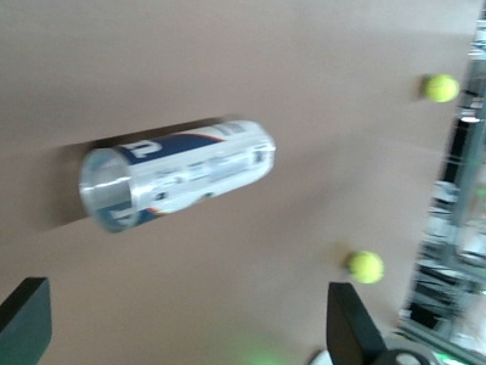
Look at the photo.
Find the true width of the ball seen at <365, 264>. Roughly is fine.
roughly 8 centimetres
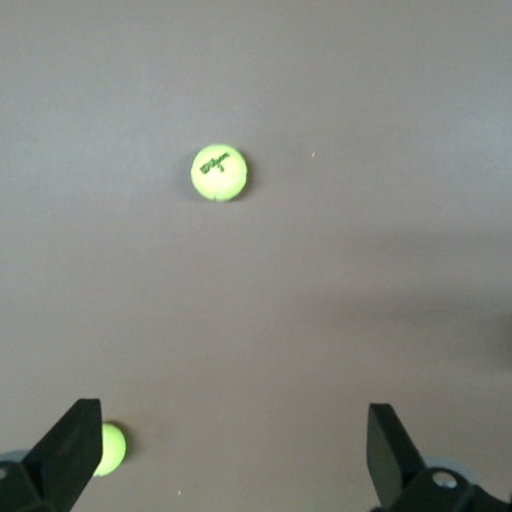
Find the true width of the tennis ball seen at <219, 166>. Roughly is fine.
roughly 7 centimetres
